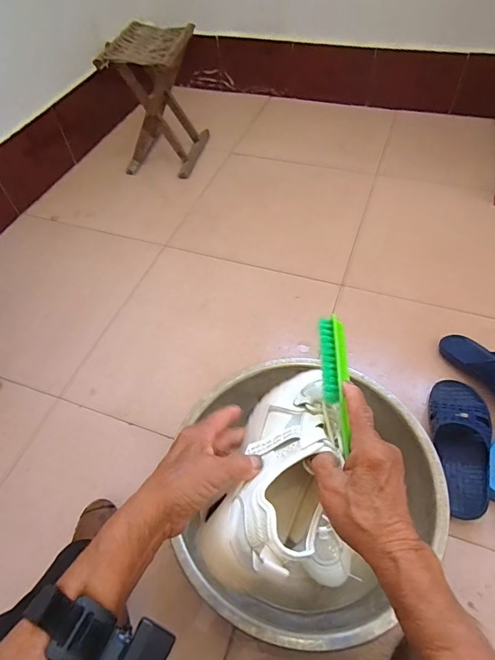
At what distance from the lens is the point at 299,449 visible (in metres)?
0.351

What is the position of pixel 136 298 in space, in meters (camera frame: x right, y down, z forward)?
(-0.282, -0.079, 1.033)

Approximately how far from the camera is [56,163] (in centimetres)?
132.0

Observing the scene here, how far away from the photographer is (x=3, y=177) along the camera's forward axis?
1161 millimetres

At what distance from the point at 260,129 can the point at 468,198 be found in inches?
28.73

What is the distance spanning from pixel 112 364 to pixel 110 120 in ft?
3.325

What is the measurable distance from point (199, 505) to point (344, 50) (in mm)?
1600

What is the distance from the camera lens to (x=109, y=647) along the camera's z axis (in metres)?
0.277

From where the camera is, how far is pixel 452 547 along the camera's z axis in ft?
2.196

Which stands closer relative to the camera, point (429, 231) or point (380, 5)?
point (429, 231)

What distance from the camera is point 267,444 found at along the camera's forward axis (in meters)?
0.375

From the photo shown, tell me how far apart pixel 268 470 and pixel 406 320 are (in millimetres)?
682

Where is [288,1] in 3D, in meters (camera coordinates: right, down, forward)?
(0.137, -1.104, 1.366)

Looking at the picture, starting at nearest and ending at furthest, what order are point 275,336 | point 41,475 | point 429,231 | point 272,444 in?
1. point 272,444
2. point 41,475
3. point 275,336
4. point 429,231

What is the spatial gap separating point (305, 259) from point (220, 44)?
40.33 inches

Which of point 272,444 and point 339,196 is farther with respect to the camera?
point 339,196

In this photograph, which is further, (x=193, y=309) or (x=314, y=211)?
(x=314, y=211)

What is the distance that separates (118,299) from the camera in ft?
3.418

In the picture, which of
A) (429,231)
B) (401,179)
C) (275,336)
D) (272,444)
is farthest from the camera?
(401,179)

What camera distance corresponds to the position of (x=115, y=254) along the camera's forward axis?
3.728 feet

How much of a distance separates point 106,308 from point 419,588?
3.060ft

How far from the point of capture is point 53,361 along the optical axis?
37.08 inches

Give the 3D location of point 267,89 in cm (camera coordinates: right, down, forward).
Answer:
(7.8, -92.6, 156.9)
